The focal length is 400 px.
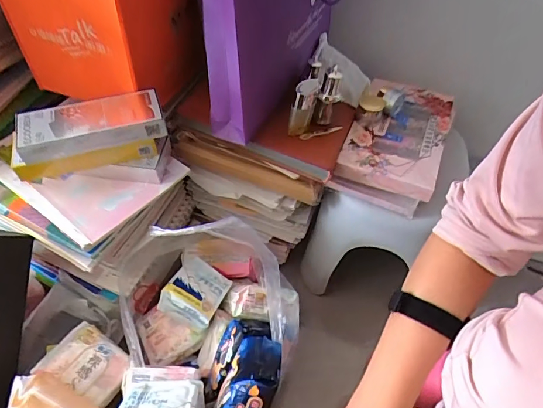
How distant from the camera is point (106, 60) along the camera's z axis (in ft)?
1.83

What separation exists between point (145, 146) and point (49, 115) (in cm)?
12.7

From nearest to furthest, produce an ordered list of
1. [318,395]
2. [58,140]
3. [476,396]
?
[476,396] → [58,140] → [318,395]

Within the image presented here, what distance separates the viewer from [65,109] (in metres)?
0.55

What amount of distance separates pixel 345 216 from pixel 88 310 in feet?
1.46

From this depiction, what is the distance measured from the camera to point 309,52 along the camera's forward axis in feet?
2.16

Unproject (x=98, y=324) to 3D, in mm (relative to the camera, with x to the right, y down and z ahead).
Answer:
(-283, 197, 657)

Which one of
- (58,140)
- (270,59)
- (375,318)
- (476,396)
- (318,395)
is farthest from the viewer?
(375,318)

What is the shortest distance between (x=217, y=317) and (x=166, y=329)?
0.329 ft

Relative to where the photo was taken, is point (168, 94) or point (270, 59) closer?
point (270, 59)

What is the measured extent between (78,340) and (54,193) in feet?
0.70

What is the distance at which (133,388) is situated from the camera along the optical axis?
531 millimetres

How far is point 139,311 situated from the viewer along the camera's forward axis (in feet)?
2.18

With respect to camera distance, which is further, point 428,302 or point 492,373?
point 428,302

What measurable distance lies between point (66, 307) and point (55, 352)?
0.10 meters

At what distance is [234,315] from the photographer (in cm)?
61.7

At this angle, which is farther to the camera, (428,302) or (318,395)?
(318,395)

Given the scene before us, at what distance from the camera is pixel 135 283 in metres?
0.65

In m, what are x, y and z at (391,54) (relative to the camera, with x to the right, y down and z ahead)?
(0.281, -0.349, 0.950)

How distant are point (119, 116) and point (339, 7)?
1.168ft

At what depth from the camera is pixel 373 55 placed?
889mm

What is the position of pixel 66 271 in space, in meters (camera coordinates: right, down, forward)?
(-0.343, 0.113, 0.671)

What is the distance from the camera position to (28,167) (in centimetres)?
52.1
